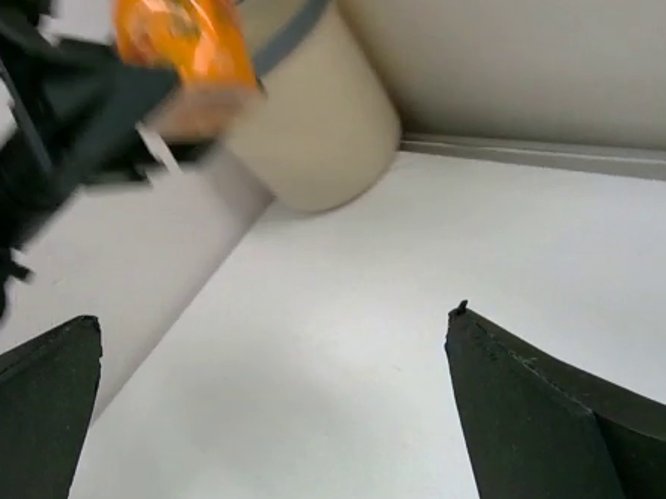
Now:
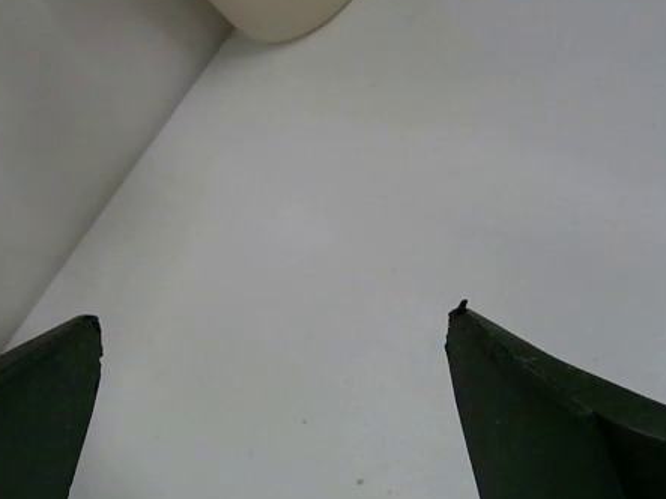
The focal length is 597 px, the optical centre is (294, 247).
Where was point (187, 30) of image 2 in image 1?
[235, 196]
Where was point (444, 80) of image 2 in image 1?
[459, 258]
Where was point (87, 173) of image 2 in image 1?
[137, 322]
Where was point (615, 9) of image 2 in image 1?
[613, 203]
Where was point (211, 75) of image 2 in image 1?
[254, 236]
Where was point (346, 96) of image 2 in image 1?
[371, 266]
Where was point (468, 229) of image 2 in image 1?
hidden
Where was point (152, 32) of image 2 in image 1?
[204, 198]
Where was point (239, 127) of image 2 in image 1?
[275, 287]
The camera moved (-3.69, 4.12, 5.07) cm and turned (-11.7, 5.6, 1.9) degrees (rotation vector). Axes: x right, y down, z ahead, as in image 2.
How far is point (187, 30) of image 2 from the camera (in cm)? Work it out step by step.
Same point in image 1: (235, 196)
Lens distortion: small
With the camera's turn undone = (235, 196) rotated by (11.7, -5.6, -1.9) degrees = (168, 71)
Shift in y = 71 − 30 = 41 px
Pixels from centre = 71 − 247 = -176 px
Depth = (focal length × move down − pixels from centre × move ahead) ÷ shift = (597 × 4.12 − (-176) × 5.07) ÷ 41 = (2459.64 − (-892.32)) ÷ 41 = 3351.96 ÷ 41 = 81.8 cm
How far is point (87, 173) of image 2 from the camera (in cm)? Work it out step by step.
Same point in image 1: (137, 322)
Lens distortion: small
With the camera's turn undone = (137, 322) rotated by (11.7, -5.6, -1.9) degrees = (74, 206)
Shift in y = 206 − 173 = 33 px
Pixels from centre = 206 − 247 = -41 px
Depth = (focal length × move down − pixels from centre × move ahead) ÷ shift = (597 × 4.12 − (-41) × 5.07) ÷ 33 = (2459.64 − (-207.87)) ÷ 33 = 2667.51 ÷ 33 = 80.8 cm
